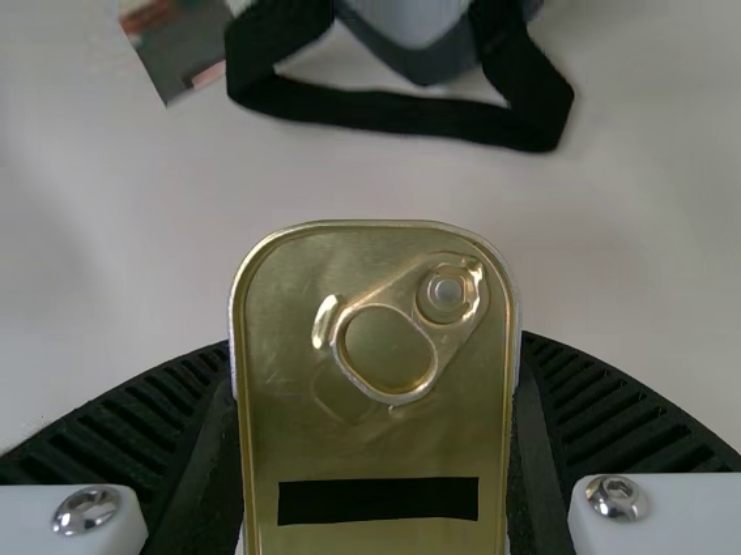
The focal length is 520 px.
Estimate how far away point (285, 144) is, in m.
0.273
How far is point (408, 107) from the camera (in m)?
0.265
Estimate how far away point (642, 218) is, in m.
0.253
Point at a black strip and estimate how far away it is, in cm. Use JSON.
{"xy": [380, 502], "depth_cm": 9.9}
